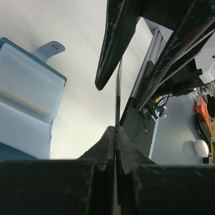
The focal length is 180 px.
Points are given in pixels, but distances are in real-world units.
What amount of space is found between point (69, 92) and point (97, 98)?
6.3 centimetres

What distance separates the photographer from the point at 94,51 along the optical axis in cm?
36.3

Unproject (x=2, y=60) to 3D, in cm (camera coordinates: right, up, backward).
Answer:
(-12.8, 5.8, -21.7)

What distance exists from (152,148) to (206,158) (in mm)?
432

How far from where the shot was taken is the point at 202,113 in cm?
78.2

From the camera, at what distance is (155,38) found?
24.70 inches

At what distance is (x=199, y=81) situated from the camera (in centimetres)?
38.3

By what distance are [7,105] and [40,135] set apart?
0.051 m

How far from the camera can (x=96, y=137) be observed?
12.53 inches

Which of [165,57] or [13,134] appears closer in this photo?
[165,57]

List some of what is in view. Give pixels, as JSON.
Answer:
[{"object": "thin dark card", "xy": [117, 96]}]

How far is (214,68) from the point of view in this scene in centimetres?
35.6

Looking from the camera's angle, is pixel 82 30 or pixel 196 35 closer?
pixel 196 35

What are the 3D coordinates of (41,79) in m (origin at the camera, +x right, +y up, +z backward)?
(-0.093, 0.039, -0.248)

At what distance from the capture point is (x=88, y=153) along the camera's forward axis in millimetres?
88

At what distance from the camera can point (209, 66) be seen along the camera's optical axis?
0.359 meters

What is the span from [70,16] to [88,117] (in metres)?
0.195

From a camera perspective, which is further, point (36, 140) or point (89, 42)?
point (89, 42)
